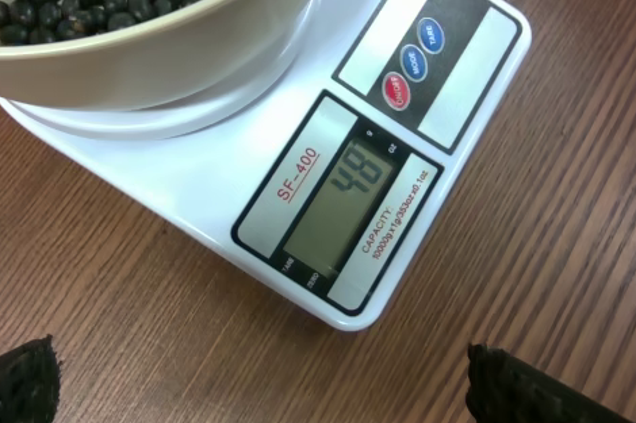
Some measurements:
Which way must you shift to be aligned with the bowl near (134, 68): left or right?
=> left
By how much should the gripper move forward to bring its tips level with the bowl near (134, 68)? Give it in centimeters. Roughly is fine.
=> 3 centimeters
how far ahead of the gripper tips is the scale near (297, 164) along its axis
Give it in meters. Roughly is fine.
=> 0.08 meters
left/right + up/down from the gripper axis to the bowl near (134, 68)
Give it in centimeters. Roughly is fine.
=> 3 centimeters left, then 6 centimeters up
